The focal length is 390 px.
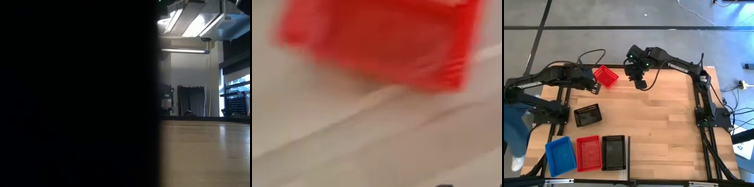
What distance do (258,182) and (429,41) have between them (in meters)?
0.194

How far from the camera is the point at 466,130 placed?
34.4 cm

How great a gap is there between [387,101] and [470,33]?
0.094 meters

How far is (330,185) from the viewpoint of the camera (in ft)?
1.099

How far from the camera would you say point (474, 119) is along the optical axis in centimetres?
34.6

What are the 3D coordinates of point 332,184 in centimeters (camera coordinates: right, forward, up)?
(-3.8, 33.5, -7.8)

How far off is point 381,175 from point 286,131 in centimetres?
9.0

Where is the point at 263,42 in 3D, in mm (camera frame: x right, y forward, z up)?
(-97, 369, 43)

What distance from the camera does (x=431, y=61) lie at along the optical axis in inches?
14.13

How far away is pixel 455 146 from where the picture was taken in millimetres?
341

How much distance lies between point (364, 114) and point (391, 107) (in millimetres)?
25

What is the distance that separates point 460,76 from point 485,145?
0.072 meters

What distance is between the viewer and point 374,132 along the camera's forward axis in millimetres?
346

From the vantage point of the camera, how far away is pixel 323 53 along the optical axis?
0.318m

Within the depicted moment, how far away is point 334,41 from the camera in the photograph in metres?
0.364

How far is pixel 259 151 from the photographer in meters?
0.344

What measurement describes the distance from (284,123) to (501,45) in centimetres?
20.9

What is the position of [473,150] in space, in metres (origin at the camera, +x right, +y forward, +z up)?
(0.087, 0.339, -0.051)
